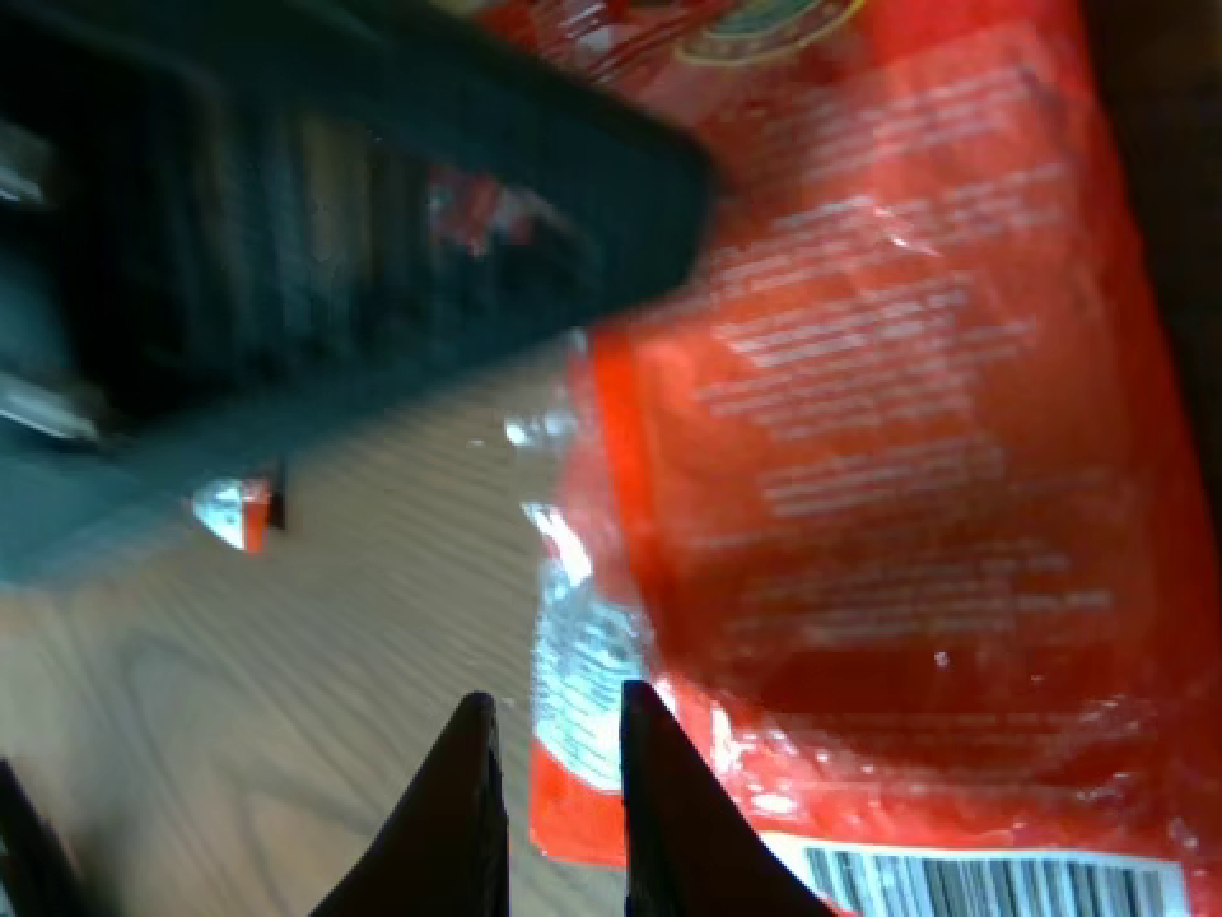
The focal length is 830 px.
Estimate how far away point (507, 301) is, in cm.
8.6
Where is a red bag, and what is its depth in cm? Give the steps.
Pixel: (884, 495)
Opposite edges: (566, 475), (1189, 443)
Size in pixels = √((1189 − 566)² + (475 − 443)²) = 624 px
Actual size ≈ 7.3 cm
Distance = focal length × actual size ÷ size in pixels = 830 × 7.3 ÷ 624 = 9.7 cm
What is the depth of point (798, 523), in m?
0.100
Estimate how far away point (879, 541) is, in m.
0.096
